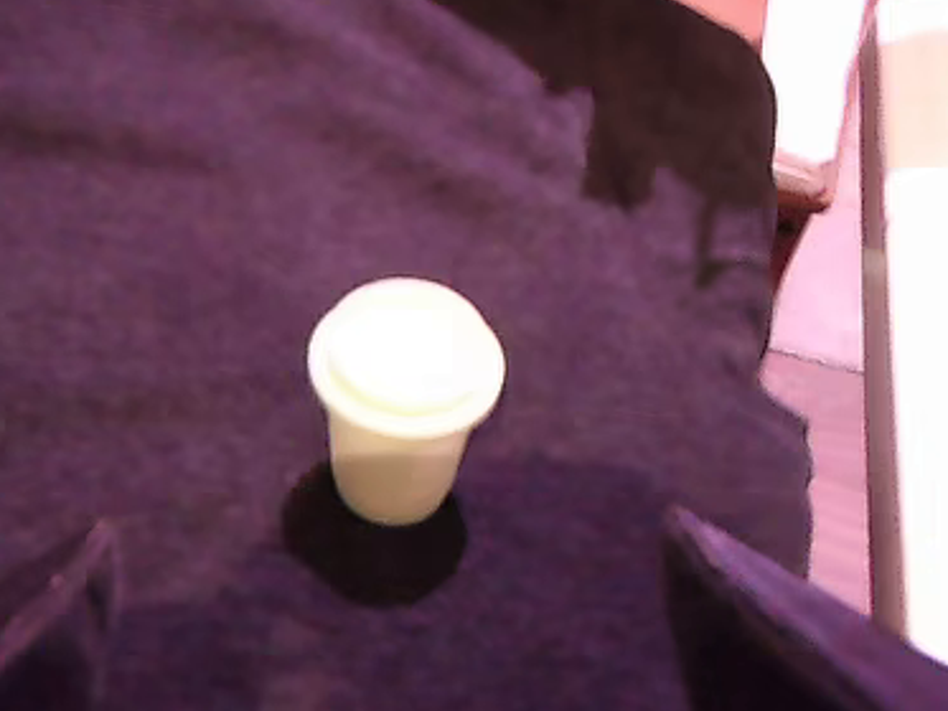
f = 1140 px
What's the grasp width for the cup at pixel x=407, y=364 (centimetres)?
3.4cm.

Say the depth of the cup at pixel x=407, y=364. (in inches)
8.3in.

